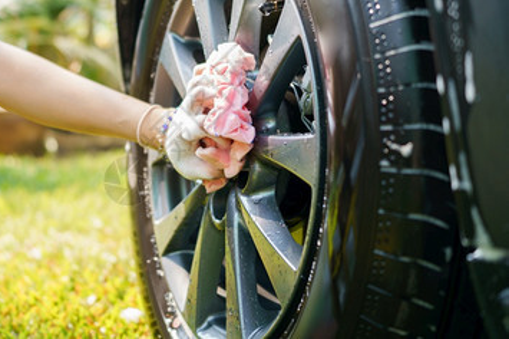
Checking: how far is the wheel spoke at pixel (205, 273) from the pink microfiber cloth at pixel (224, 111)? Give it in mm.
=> Roughly 222 millimetres.
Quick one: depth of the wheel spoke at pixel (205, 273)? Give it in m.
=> Roughly 1.438 metres.
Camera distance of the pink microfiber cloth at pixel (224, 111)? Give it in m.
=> Roughly 1.317 metres.
